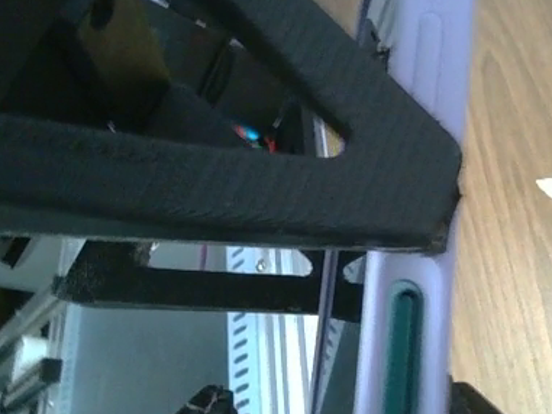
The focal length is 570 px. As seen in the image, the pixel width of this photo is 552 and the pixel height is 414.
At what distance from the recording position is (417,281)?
0.073 m

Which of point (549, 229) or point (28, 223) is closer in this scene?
point (28, 223)

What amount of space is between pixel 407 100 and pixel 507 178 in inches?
8.82

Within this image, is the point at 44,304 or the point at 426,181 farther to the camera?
the point at 44,304

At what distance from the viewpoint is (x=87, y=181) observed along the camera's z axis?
65 millimetres

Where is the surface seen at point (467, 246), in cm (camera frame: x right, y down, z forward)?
(9.8, 2.0, 28.2)

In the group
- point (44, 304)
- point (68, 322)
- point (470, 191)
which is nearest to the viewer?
point (470, 191)

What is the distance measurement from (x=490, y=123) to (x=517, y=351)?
0.119 m

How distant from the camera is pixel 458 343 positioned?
0.883ft

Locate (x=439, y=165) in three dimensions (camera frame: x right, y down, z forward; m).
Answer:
(0.021, -0.005, 0.070)

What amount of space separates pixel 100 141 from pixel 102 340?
25.06 inches

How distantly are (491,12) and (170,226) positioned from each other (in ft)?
0.990

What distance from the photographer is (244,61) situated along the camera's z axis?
1.361 feet

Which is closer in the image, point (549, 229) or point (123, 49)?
point (123, 49)

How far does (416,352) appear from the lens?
0.235ft

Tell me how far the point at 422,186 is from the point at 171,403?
1.516ft

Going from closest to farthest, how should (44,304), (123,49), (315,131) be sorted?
(123,49)
(315,131)
(44,304)

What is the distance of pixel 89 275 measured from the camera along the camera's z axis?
0.488ft

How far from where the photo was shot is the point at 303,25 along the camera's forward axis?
0.073 meters

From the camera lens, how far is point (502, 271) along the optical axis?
0.855 ft

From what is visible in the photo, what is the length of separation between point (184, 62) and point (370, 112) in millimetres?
331

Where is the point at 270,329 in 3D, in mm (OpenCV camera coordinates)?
(-3, 86, 400)

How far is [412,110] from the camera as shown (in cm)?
7.2
